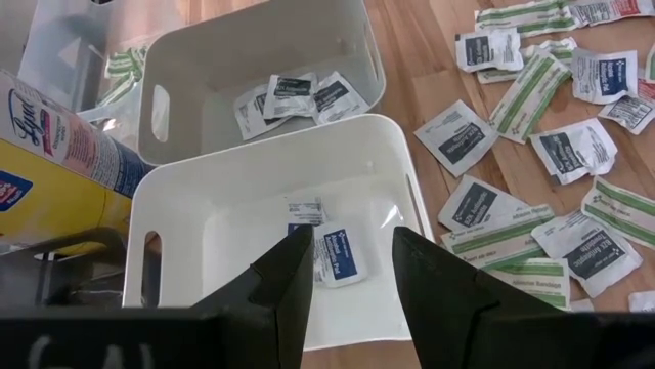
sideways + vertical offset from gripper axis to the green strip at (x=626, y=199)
20.4 centimeters right; 3.3 centimeters down
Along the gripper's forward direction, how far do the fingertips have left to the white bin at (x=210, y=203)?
17.4 centimeters
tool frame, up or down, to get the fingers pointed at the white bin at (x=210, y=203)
down
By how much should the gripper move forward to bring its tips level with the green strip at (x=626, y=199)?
12.4 centimeters
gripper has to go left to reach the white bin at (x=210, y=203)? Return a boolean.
true
